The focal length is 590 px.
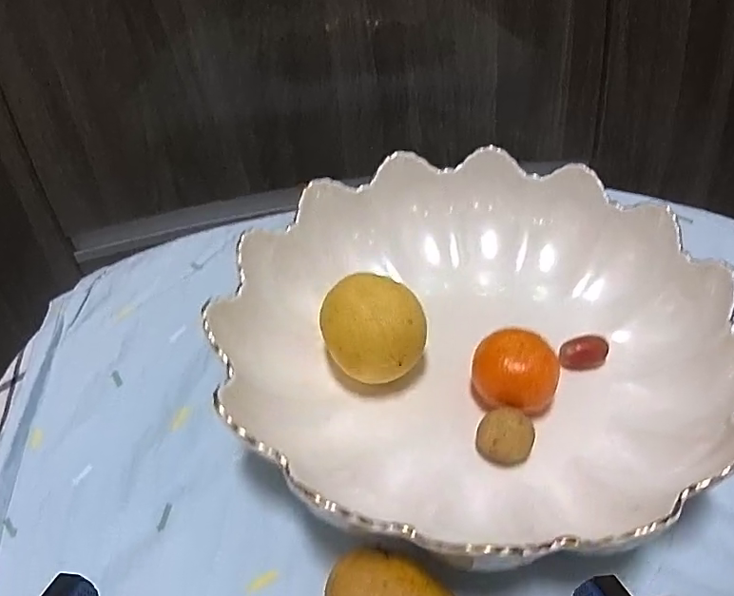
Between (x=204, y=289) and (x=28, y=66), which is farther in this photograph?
(x=28, y=66)

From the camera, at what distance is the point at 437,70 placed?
0.527 m

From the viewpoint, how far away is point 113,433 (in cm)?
30.4

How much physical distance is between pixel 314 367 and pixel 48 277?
0.443 meters

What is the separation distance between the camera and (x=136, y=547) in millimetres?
248

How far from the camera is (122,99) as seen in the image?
496 mm

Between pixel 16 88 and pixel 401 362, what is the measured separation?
0.452 m

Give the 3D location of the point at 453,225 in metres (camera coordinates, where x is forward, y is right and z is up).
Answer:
(0.379, 0.056, 0.048)

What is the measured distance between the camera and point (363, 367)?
11.60 inches

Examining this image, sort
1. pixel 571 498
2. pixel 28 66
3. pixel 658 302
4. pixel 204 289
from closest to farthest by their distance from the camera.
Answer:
pixel 571 498
pixel 658 302
pixel 204 289
pixel 28 66

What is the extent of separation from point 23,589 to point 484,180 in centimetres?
36.6

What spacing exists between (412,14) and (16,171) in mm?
411

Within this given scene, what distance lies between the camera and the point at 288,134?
0.551 meters

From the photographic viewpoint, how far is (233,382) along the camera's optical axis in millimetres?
259

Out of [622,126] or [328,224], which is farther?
[622,126]

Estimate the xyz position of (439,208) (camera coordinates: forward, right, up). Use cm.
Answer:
(38.0, 4.7, 5.9)

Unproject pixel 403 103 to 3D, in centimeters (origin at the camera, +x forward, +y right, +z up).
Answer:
(54.6, 3.6, 19.0)

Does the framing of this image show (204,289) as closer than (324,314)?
No

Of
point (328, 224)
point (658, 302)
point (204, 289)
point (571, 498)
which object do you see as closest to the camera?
point (571, 498)

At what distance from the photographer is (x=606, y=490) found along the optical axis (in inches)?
9.89

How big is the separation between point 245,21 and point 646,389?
42.8 cm

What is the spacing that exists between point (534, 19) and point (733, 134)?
0.297 meters

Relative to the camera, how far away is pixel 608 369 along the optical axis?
0.314 meters
